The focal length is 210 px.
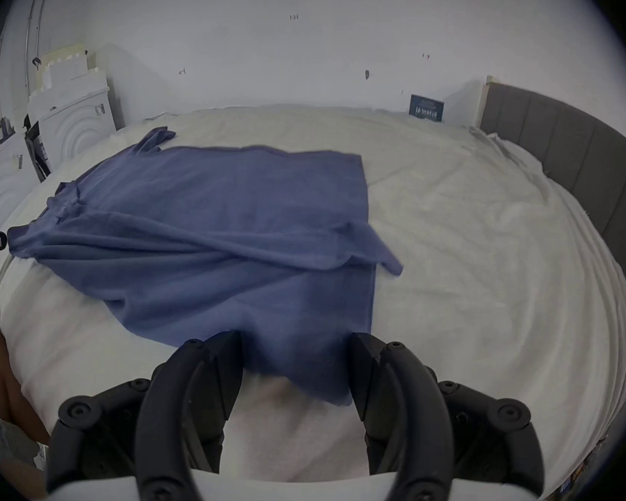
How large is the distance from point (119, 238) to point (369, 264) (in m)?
0.240

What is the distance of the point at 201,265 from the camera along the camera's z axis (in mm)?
161

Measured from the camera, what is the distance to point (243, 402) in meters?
0.094

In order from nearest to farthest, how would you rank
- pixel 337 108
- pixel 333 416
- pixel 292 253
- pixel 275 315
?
pixel 333 416, pixel 275 315, pixel 292 253, pixel 337 108

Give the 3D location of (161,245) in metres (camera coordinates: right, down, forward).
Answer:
(-0.138, -0.004, 0.163)

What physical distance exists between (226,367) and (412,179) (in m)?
0.304

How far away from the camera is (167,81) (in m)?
0.758

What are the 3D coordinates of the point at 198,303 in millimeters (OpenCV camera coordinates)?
(-84, 41, 140)

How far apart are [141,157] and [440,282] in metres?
0.531

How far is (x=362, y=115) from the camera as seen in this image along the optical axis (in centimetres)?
56.9

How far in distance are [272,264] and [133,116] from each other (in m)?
1.649

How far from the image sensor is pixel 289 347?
11.7cm

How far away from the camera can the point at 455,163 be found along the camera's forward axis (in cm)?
33.0

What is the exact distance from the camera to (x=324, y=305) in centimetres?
14.2

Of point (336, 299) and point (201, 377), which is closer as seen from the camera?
point (201, 377)

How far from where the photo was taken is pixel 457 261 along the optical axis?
0.172 meters

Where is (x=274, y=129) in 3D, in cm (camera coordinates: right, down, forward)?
(-8.4, -27.1, 42.0)

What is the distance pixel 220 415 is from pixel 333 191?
22.4 centimetres

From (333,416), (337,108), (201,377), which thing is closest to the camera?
(201,377)

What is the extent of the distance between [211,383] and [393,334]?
0.358ft

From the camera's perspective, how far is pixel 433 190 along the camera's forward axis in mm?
256

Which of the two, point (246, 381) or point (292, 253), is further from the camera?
point (292, 253)
